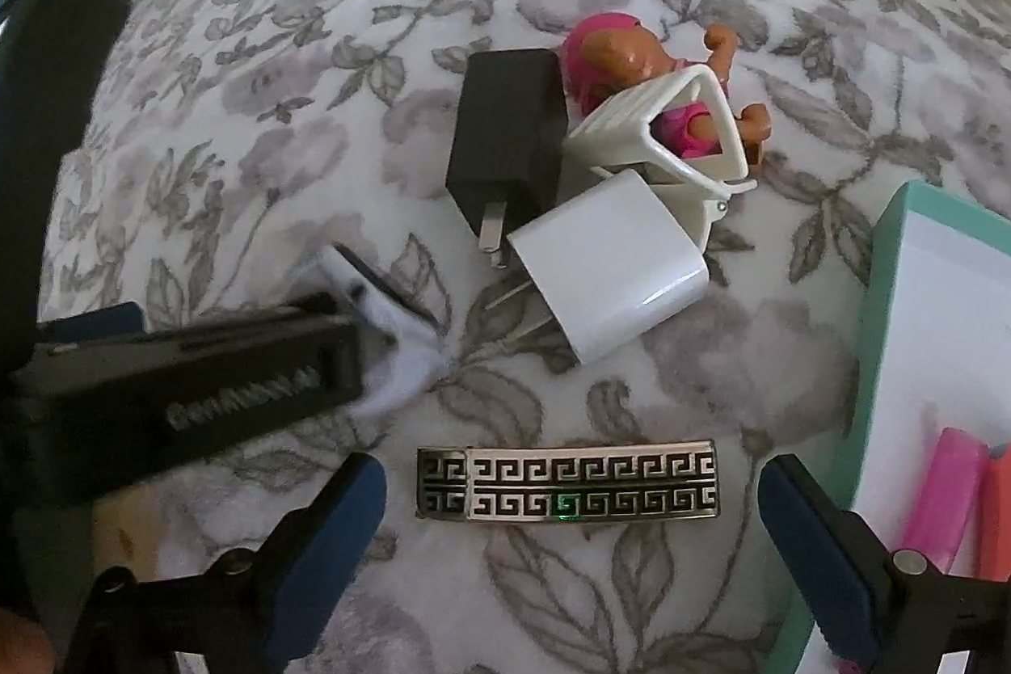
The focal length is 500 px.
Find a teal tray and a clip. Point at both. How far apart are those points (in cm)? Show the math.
Teal tray: at (879, 314), depth ≈ 11.6 cm
Clip: at (568, 492), depth ≈ 11.8 cm
Gap in the image plane ≈ 9.5 cm
Depth gap = 11.8 − 11.6 = 0.2 cm
Distance = √(gap in the image plane² + depth gap²) = √(9.5² + 0.2²) = 9.5 cm
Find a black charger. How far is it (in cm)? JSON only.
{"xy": [507, 136], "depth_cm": 13.3}
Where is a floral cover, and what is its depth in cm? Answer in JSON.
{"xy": [625, 621], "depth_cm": 11.7}
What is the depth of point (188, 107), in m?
0.230
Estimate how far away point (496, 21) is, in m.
0.203
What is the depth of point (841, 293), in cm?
14.3
